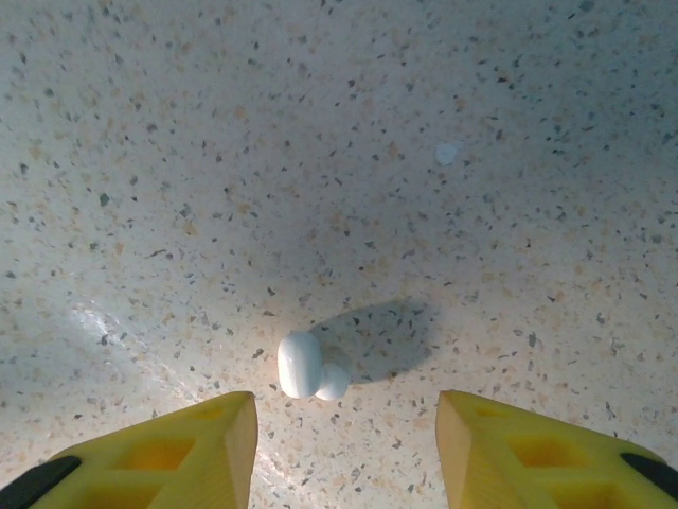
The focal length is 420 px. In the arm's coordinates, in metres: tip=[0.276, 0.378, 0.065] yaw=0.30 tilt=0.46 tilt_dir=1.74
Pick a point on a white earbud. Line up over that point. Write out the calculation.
White earbud: at (304, 376)
Going straight down, the gripper lands at: (337, 361)
Error right in the picture ≈ -0.010 m
Error up in the picture ≈ -0.003 m
Picture right, in the arm's axes = (cos(yaw), sin(yaw)) = (cos(0.30), sin(0.30)) = (0.955, 0.296)
Picture up, in the arm's axes = (-sin(yaw), cos(yaw)) = (-0.296, 0.955)
Move = error right × picture right + error up × picture up = -0.010 × (0.955, 0.296) + (-0.003) × (-0.296, 0.955) = (-0.009, -0.006) m
New position = tip + move = (0.276, 0.378) + (-0.009, -0.006) = (0.267, 0.372) m
Distance to move = √((-0.009)² + (-0.006)²) = 0.011 m
Lined up before the move (within 0.02 m)? 0.011 < 0.02, so yes
